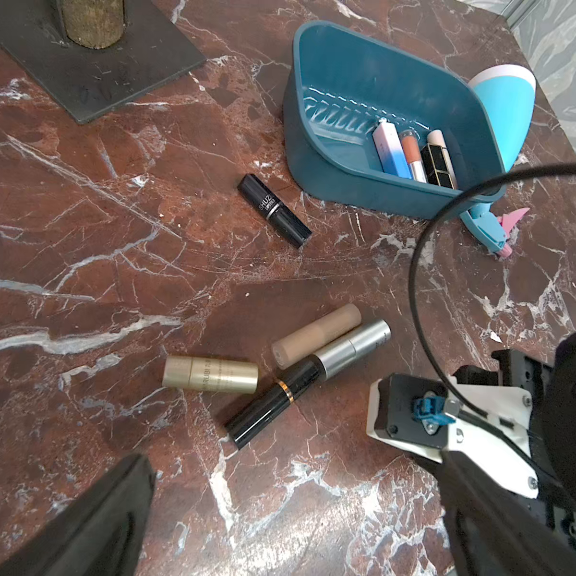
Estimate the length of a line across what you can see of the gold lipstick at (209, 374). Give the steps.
Physical size ≈ 6.4 cm
Edge pixels: (164, 371), (258, 378)
Apparent size = √((258 - 164)² + (378 - 371)²) = 94 px
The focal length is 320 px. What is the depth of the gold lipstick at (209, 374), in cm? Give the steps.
Distance = focal length · physical size / apparent size = 320 · 6.4 / 94 = 21.8 cm
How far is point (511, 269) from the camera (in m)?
0.41
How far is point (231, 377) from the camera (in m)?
0.23
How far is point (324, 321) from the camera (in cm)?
27.0
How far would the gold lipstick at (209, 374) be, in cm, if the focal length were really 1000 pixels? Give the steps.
Distance = focal length · physical size / apparent size = 1000 · 6.4 / 94 = 68.1 cm
